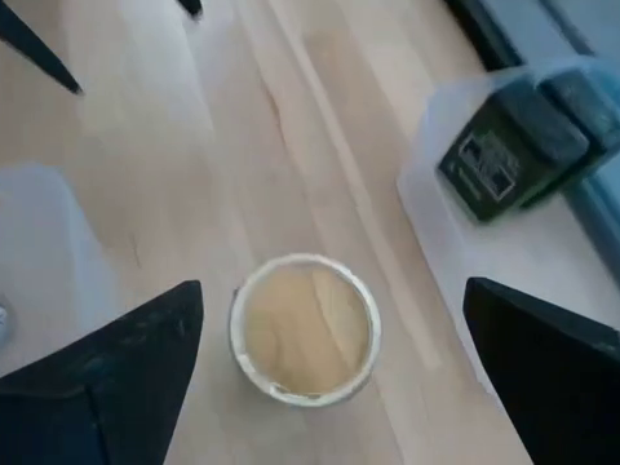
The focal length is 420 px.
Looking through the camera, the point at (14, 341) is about 24 cm away.
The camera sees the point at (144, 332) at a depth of 7 cm.
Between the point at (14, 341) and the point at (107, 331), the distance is 22 cm.
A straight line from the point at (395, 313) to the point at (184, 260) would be 14 cm long.
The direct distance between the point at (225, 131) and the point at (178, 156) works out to 4 cm.
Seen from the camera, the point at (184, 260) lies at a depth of 27 cm.
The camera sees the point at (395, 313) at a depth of 28 cm.
